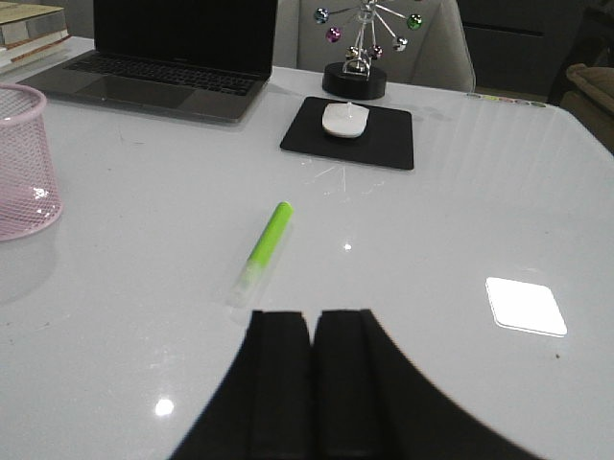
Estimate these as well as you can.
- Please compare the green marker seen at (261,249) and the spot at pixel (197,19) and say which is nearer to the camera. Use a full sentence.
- Between the green marker seen at (261,249) and the spot at pixel (197,19), the one more in the foreground is the green marker seen at (261,249).
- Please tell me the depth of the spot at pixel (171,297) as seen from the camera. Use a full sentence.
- The distance from the camera to the spot at pixel (171,297) is 0.341 m.
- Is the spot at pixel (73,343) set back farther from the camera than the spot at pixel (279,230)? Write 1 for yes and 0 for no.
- 0
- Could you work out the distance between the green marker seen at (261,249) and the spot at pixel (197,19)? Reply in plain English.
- Straight-line distance, the green marker seen at (261,249) to the spot at pixel (197,19): 0.525 m.
